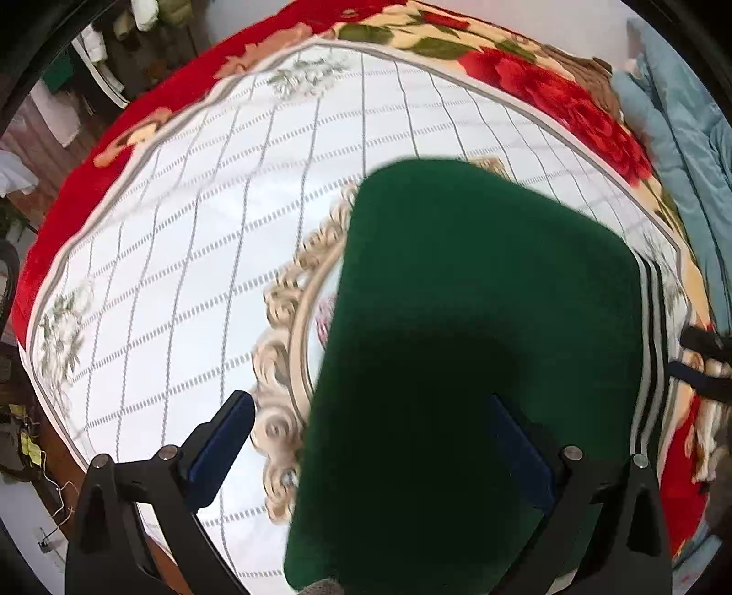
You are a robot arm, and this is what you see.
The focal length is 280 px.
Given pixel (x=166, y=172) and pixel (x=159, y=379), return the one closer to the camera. pixel (x=159, y=379)
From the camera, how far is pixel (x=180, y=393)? 17.1 cm
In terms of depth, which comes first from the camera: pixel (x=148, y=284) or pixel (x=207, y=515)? pixel (x=207, y=515)
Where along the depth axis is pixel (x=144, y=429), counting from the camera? 15.7 cm
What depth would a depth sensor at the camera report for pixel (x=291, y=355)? 18.5 cm
